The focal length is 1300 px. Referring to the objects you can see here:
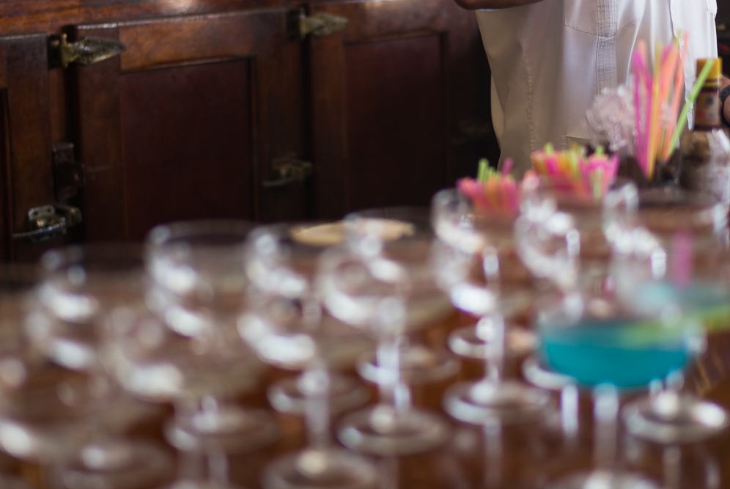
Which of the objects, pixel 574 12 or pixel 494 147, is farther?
pixel 494 147

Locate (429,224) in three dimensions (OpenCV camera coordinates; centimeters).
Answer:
(6, -2, 128)

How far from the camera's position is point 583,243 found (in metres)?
1.20

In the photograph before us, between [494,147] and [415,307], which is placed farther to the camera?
[494,147]

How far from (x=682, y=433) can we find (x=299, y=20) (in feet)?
7.42

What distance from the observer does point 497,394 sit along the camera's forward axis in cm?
110

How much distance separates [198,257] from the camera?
114 centimetres

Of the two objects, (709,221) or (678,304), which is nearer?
(678,304)

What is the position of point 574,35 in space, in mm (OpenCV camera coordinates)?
(369, -368, 2272)

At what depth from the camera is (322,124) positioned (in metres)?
3.26

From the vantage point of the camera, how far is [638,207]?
4.28 ft

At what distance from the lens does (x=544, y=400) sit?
1.09 m

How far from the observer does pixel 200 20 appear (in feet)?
9.78

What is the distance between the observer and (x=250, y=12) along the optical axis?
3.07 meters

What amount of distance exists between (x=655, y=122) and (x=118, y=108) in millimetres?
1590

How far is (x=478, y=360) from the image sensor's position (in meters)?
1.19

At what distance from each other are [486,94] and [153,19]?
1.11 m

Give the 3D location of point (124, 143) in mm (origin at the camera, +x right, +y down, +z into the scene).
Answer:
(-545, -229, 2925)

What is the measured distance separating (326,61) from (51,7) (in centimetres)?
74

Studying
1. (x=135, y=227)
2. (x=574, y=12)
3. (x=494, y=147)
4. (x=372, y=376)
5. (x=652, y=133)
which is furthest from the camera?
(x=494, y=147)

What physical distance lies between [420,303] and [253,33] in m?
2.12

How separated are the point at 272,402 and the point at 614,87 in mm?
1249

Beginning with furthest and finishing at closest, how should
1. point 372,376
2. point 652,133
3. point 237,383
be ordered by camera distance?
point 652,133, point 372,376, point 237,383
